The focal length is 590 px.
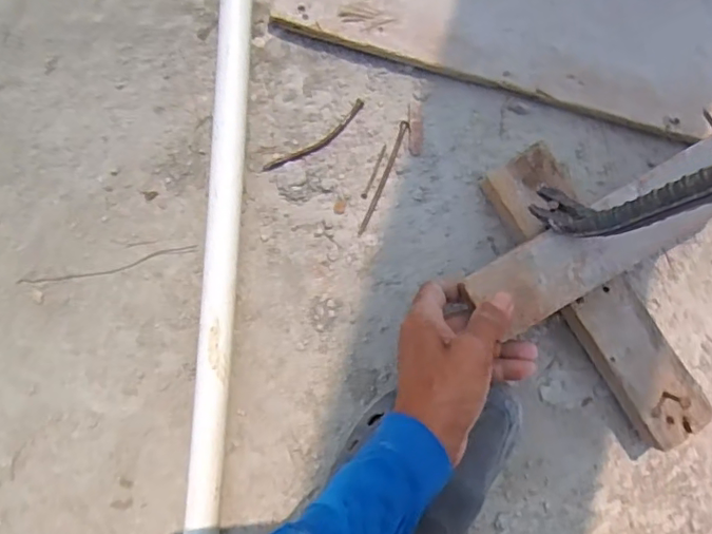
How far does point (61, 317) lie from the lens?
455mm

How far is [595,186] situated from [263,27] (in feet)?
1.039

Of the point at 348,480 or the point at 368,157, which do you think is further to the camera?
the point at 368,157

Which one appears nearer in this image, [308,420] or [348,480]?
[348,480]

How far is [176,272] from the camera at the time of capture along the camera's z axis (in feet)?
1.535

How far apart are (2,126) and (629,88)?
1.699 ft

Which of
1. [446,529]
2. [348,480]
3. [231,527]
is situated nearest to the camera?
[348,480]

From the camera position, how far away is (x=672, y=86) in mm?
515

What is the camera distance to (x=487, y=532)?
18.91 inches

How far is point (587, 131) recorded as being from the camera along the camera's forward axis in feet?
1.704

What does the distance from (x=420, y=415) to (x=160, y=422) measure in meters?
0.213

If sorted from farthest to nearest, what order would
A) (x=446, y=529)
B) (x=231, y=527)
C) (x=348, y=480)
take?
(x=231, y=527)
(x=446, y=529)
(x=348, y=480)

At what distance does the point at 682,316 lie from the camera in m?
0.517

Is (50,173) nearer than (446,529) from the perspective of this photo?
No

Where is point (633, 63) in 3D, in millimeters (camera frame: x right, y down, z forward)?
(244, -179, 515)

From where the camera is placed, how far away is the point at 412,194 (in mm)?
496

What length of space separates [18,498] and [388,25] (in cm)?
46.4

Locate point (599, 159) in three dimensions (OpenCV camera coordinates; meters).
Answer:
(0.217, -0.095, 0.521)

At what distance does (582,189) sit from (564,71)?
0.338 ft

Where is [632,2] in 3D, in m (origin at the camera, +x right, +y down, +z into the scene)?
(0.244, -0.233, 0.516)

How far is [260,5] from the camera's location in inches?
19.33

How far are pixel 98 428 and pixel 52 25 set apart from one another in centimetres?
31.5

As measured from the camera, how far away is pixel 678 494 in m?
0.502
